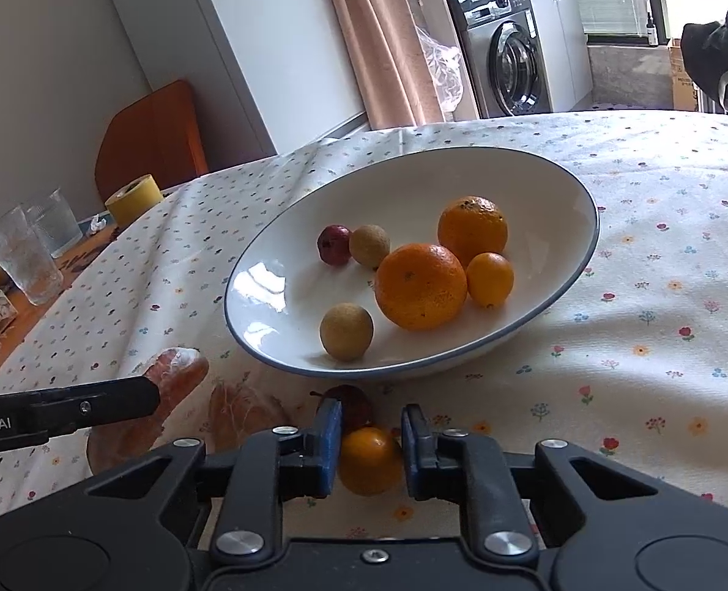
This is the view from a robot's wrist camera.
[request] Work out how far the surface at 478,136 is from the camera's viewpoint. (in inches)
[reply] 16.7
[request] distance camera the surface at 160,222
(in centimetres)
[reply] 52.8
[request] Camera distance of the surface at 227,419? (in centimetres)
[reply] 19.8
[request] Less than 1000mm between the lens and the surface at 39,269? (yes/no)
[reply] yes
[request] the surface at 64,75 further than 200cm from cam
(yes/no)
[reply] no
